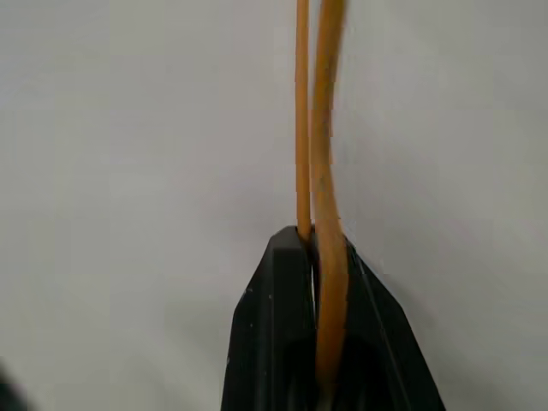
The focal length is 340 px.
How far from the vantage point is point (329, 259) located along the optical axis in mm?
70

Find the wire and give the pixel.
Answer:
(328, 171)

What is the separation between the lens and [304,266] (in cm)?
7.1

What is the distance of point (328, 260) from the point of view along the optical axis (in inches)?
2.77

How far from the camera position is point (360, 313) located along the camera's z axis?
64 millimetres

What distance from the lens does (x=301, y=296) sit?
0.065 meters

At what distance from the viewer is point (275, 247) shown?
7.5 centimetres

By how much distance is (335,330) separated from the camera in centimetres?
6.1

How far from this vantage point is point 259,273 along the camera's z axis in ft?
0.238

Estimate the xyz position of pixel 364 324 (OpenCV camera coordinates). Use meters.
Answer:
(0.018, 0.022, 0.063)

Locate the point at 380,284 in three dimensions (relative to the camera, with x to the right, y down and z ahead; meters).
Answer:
(0.023, 0.017, 0.070)
